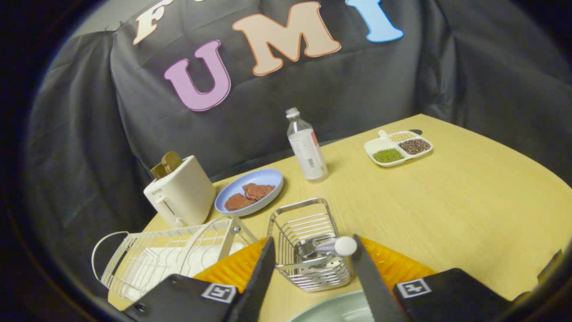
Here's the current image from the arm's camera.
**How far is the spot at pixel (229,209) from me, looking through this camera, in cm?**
46.1 cm

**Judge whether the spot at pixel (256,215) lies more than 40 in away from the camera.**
nope

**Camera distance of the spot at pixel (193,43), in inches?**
24.3 in

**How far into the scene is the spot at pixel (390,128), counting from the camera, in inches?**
24.8 in

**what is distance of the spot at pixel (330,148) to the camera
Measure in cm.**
65.1 cm

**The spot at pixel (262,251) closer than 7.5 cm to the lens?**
nope

